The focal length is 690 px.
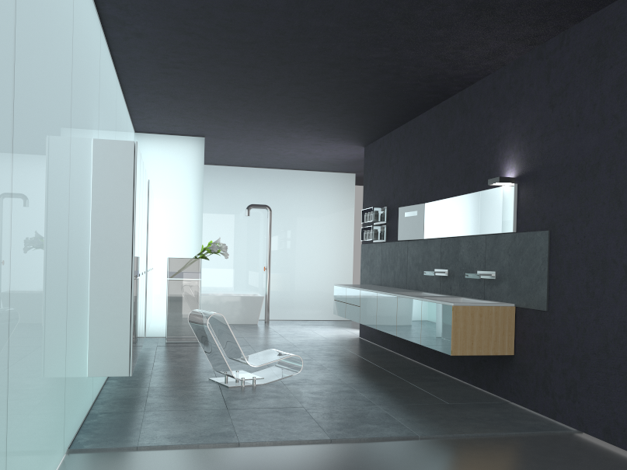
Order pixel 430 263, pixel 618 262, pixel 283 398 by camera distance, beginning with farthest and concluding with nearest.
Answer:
pixel 430 263
pixel 283 398
pixel 618 262

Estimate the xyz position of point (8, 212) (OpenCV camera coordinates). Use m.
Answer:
(-1.43, -0.10, 3.31)

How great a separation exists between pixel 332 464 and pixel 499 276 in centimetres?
359

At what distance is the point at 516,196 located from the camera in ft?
24.5

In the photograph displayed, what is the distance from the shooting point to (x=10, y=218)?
3358 millimetres

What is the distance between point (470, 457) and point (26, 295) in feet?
11.3

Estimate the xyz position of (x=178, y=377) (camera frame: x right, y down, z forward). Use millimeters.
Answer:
(-1686, 1777, 8611)

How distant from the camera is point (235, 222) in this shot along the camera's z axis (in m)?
17.1

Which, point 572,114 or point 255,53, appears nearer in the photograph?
point 572,114

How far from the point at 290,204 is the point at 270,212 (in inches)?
39.7

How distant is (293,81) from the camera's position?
29.3ft

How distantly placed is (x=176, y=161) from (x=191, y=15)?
6.53m

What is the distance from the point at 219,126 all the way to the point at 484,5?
677 centimetres

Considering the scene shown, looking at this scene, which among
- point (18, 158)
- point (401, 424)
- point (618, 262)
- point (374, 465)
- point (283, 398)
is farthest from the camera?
point (283, 398)

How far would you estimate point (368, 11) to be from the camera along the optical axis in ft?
21.0

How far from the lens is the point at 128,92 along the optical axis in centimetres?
987

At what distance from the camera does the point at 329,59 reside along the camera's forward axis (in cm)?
793

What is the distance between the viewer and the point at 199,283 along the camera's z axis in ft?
40.3

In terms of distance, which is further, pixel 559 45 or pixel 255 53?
pixel 255 53

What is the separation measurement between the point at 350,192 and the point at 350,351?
6.96m

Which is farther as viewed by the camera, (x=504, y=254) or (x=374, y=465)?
(x=504, y=254)

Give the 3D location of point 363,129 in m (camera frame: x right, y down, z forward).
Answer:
(0.86, -1.81, 11.93)

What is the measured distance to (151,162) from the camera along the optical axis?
12969 mm
